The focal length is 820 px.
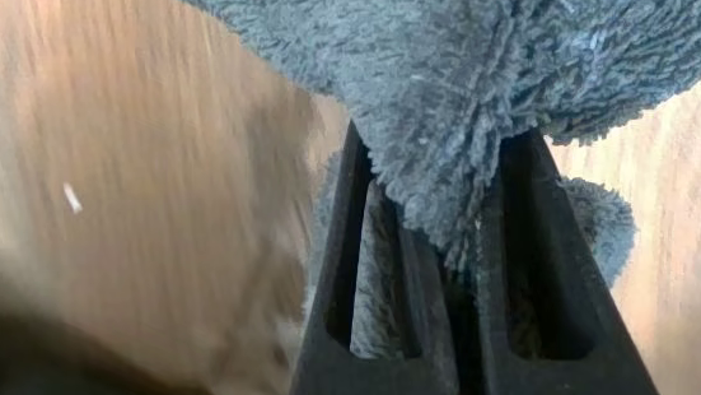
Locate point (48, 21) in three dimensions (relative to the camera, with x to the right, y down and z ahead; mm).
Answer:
(-176, -103, 467)

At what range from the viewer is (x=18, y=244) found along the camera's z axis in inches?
21.22

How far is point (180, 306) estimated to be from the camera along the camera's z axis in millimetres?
558

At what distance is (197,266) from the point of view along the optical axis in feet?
1.780

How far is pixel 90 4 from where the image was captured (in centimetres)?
46.1

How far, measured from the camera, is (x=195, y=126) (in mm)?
496

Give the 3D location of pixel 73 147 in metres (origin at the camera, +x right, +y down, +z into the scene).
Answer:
(-0.173, -0.032, 0.505)

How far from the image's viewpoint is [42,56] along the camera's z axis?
477 mm

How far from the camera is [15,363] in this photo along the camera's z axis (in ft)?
1.921

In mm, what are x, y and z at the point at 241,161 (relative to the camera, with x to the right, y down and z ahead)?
(-70, -24, 506)

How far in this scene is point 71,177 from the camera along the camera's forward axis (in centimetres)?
51.4

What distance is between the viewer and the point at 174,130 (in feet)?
1.632
